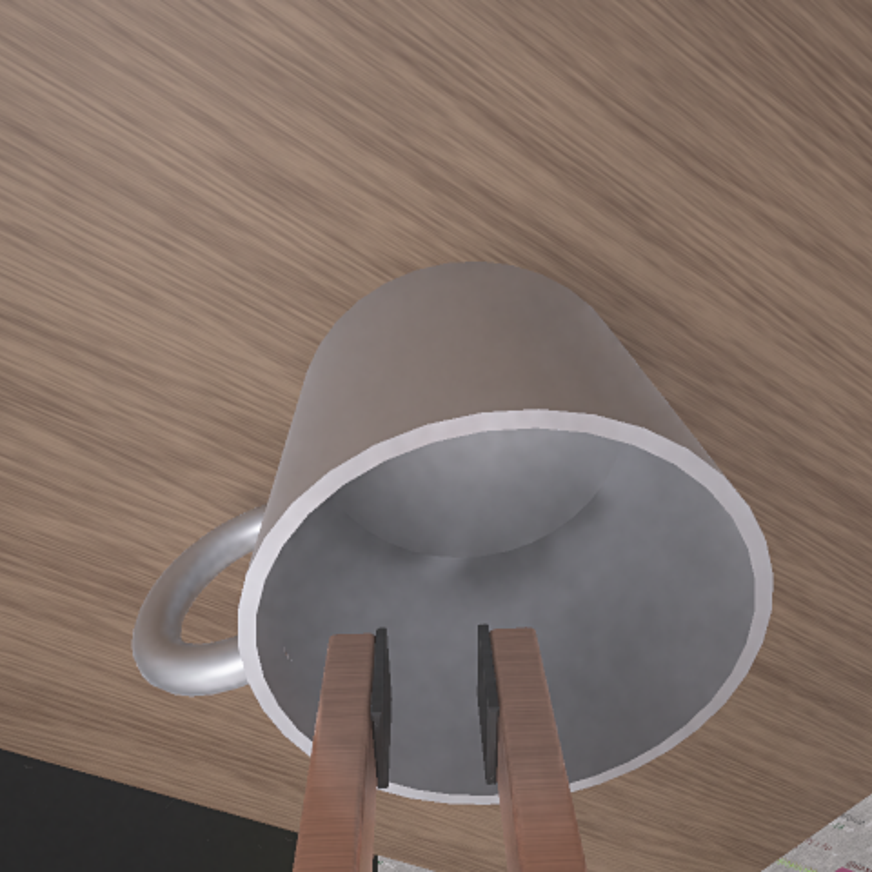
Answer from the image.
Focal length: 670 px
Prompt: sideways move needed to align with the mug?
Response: right 1.6 cm

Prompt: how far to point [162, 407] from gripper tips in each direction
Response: left 7.0 cm, up 1.9 cm, forward 7.2 cm

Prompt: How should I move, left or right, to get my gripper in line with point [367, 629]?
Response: left

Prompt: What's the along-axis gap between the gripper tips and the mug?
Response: about 7.0 cm

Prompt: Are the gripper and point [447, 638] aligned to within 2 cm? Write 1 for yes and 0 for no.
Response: 0

